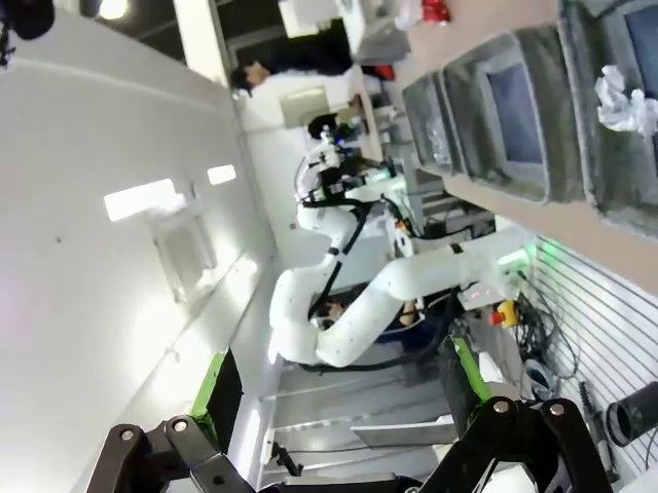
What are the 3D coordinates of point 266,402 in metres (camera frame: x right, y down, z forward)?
(-0.683, 1.707, 4.097)

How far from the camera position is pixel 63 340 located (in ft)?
5.28

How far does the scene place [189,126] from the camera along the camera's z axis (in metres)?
4.26

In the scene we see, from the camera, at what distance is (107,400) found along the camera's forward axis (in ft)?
5.84

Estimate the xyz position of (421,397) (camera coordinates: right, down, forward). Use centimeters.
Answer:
(106.8, 160.9, 392.8)

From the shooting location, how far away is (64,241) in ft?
6.01

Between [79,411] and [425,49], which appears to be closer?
[425,49]

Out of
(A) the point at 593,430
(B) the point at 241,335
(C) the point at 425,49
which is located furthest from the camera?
(B) the point at 241,335

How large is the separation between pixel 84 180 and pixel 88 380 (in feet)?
4.32

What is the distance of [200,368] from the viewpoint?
9.803 feet

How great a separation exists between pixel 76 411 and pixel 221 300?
2382 millimetres

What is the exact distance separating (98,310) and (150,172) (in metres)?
1.55

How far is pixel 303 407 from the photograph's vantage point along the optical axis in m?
4.10

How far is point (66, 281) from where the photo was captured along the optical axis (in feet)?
5.82

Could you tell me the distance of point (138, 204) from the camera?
2818 millimetres

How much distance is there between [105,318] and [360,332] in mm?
1847

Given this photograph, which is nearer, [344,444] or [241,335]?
[344,444]
